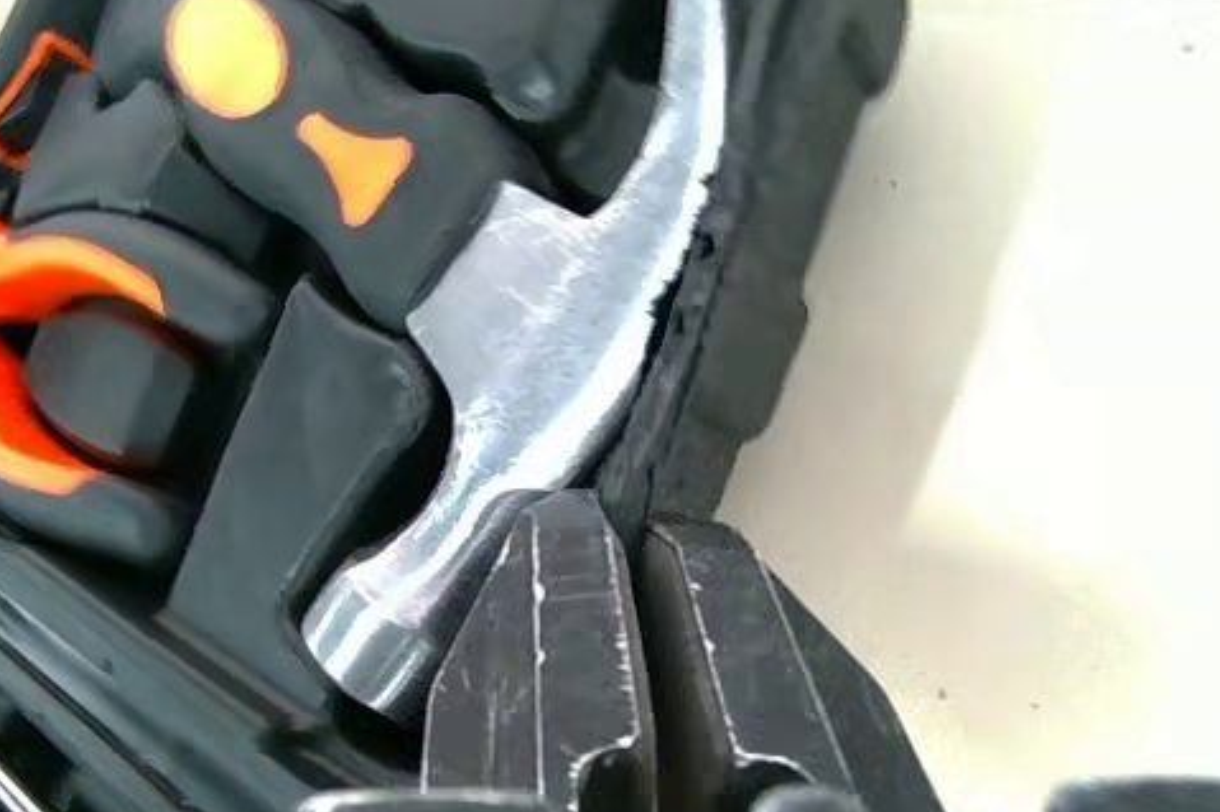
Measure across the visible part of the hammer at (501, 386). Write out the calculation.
Actual span ≈ 8.0 cm
Opposite edges: (324, 668), (725, 33)
Apparent span = √((725 - 324)² + (668 - 33)²) = 751 px
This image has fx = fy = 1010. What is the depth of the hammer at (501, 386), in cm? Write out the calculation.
Depth = focal length · actual span / apparent span = 1010 · 8.0 / 751 = 10.8 cm
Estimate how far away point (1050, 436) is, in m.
0.112
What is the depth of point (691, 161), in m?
0.098
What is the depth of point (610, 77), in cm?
12.0
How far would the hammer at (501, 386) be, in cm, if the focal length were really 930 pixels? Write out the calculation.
Depth = focal length · actual span / apparent span = 930 · 8.0 / 751 = 9.9 cm
